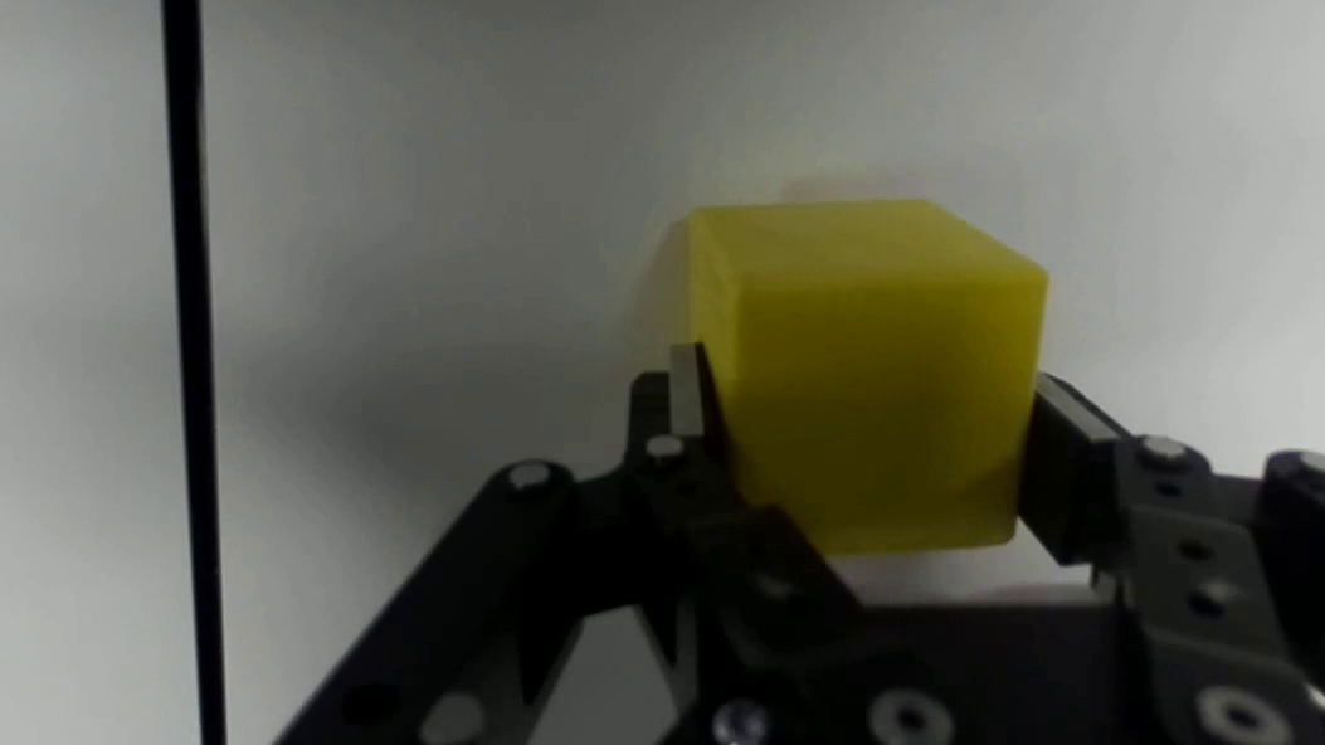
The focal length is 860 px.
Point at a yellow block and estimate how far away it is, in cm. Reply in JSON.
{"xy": [866, 306], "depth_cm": 13.4}
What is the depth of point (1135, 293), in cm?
20.4
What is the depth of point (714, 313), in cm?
15.2
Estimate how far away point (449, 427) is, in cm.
19.3
